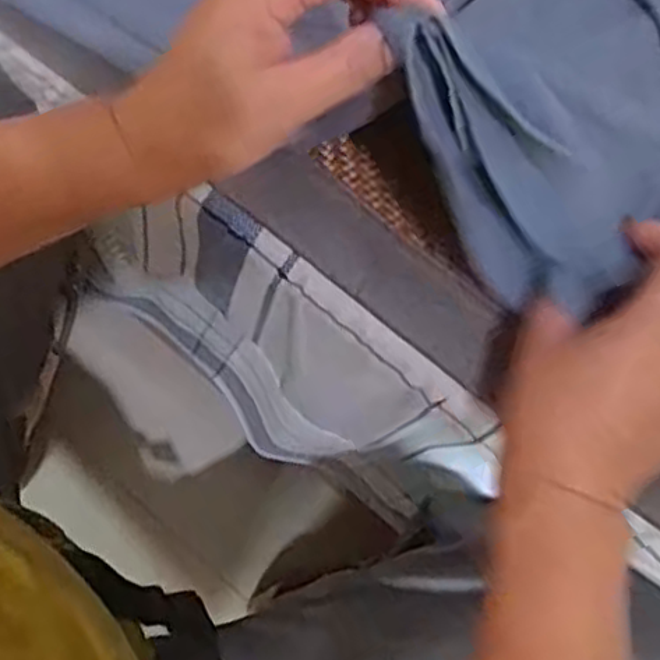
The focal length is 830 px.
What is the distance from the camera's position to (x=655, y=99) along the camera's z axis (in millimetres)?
394

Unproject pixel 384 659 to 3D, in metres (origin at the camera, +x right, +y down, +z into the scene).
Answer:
(0.025, 0.168, 0.463)

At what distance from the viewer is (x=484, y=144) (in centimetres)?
33.6

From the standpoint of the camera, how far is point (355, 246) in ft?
1.402

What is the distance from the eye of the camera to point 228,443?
0.856 metres

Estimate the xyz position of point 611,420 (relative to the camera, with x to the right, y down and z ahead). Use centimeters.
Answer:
(11.3, 3.5, 36.7)

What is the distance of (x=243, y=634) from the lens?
515mm

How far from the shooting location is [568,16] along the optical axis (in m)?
0.391

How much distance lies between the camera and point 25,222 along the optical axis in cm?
30.2

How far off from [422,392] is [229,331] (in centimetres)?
21.4

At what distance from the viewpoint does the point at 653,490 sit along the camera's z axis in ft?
1.360

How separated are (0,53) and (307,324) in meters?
0.234

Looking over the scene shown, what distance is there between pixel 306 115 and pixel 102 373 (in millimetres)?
640

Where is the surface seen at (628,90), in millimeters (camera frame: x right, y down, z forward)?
(135, -112, 391)

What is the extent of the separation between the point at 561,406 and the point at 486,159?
0.110 meters

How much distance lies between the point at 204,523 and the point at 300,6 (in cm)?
65.2

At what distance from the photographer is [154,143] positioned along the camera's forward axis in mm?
293

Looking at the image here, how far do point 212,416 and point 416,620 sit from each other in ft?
1.407
